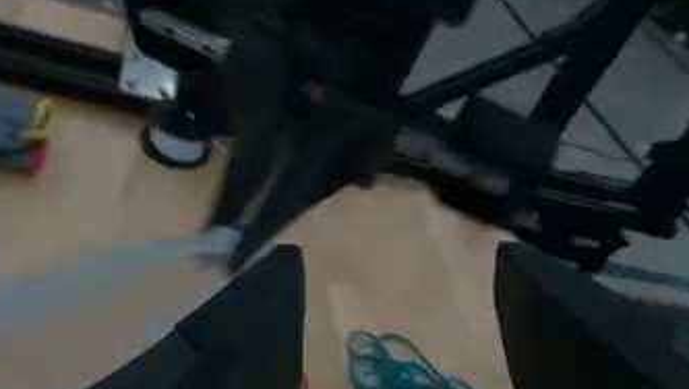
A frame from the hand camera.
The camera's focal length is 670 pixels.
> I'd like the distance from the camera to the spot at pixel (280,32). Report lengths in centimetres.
It's roughly 26.0 cm from the lens.
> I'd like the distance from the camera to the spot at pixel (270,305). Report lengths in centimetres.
It's roughly 8.1 cm from the lens.
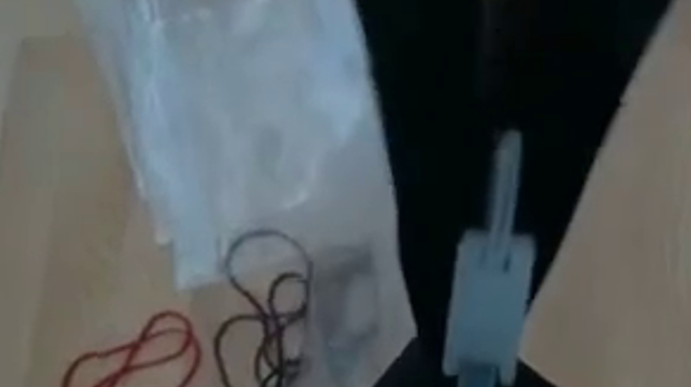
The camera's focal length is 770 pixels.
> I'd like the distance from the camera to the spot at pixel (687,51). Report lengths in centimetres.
It's roughly 41.5 cm from the lens.
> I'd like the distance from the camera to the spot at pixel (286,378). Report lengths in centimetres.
It's roughly 38.5 cm from the lens.
